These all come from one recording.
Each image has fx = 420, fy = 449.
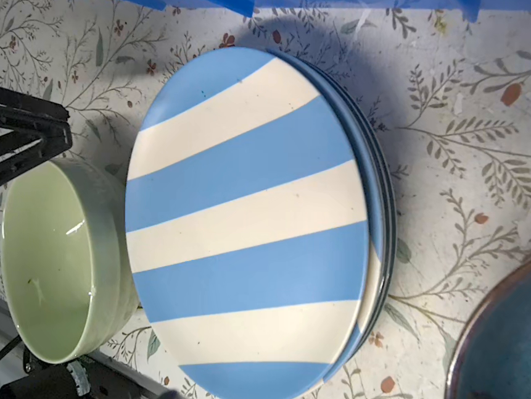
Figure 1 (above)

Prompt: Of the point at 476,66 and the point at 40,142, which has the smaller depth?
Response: the point at 476,66

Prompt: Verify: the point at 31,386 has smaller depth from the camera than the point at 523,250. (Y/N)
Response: N

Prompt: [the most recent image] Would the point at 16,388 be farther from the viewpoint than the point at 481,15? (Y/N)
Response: Y

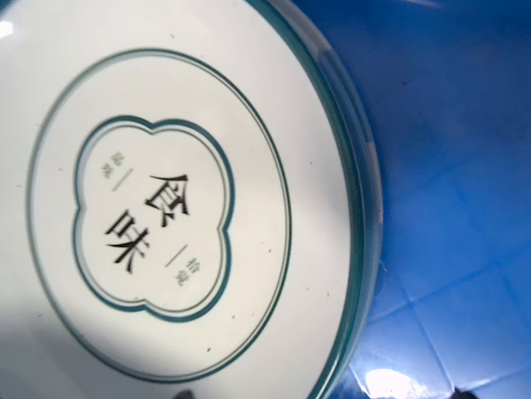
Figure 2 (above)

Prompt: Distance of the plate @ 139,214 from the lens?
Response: 187 mm

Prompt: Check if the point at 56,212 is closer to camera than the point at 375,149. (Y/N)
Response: N

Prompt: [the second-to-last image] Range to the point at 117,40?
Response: 406 mm

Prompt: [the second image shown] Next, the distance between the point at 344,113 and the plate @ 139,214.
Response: 98 mm

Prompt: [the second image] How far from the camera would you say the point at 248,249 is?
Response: 163 mm

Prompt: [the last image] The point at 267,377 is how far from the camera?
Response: 159 mm

